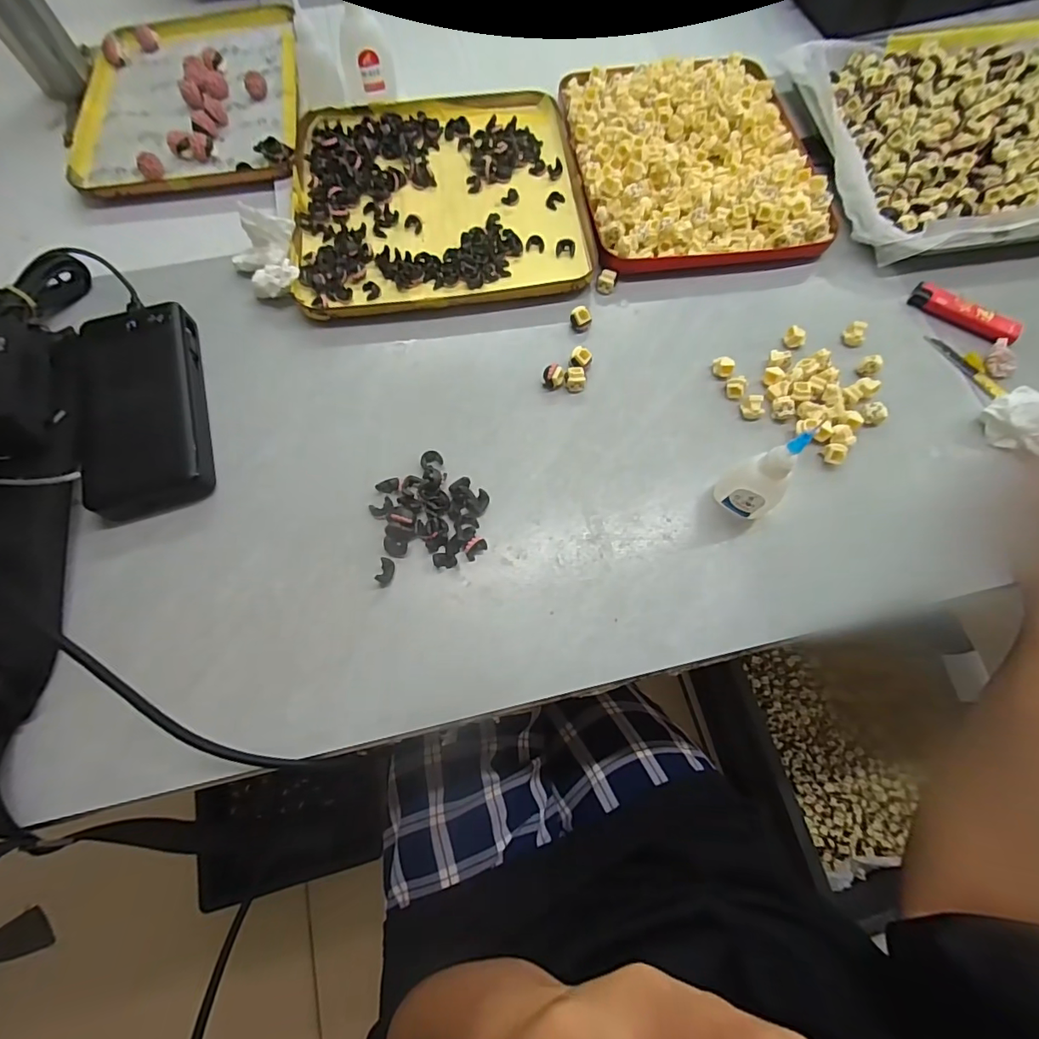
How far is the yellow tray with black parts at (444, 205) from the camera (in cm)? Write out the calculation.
Edge pixels: (292, 209), (586, 209)
Physical size ≈ 25.5 cm
Size in the image = 586 - 292 = 294 px
Focal length ≈ 480 px
Distance = focal length × physical size / size in the image = 480 × 25.5 / 294 = 41.6 cm
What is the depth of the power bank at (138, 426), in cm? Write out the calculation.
Edge pixels: (131, 305), (152, 516)
Physical size ≈ 15.0 cm
Size in the image = √((152 - 131)² + (516 - 305)²) = 212 px
Distance = focal length × physical size / size in the image = 480 × 15.0 / 212 = 34.0 cm
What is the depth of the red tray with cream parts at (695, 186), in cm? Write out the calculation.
Edge pixels: (579, 179), (828, 179)
Physical size ≈ 21.7 cm
Size in the image = 828 - 579 = 249 px
Distance = focal length × physical size / size in the image = 480 × 21.7 / 249 = 41.8 cm
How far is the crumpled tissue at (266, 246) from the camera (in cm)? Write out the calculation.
Edge pixels: (264, 210), (264, 300)
Physical size ≈ 7.1 cm
Size in the image = 300 - 210 = 90 px
Distance = focal length × physical size / size in the image = 480 × 7.1 / 90 = 37.9 cm
